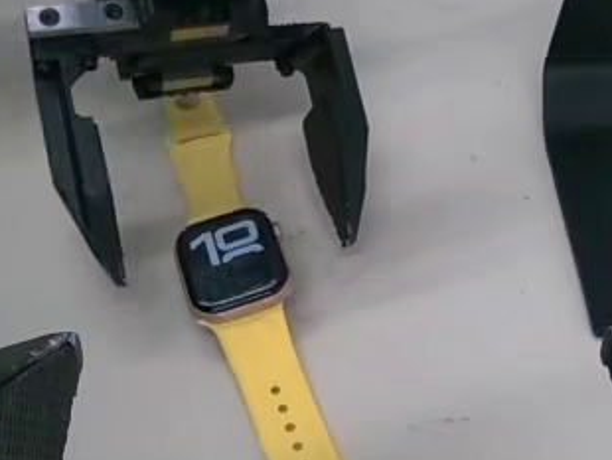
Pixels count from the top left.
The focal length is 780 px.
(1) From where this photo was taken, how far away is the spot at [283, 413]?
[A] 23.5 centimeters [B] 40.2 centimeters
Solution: A
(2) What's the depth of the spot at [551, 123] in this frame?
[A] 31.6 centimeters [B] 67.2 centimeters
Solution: A
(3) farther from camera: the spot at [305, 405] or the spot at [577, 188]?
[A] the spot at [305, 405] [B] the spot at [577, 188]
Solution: B
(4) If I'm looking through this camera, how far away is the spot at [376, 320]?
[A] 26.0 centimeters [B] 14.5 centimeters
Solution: A
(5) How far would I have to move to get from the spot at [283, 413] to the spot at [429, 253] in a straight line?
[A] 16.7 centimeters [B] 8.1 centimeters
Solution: B
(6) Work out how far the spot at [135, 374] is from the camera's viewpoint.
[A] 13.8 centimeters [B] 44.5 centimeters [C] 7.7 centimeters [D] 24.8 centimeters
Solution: D
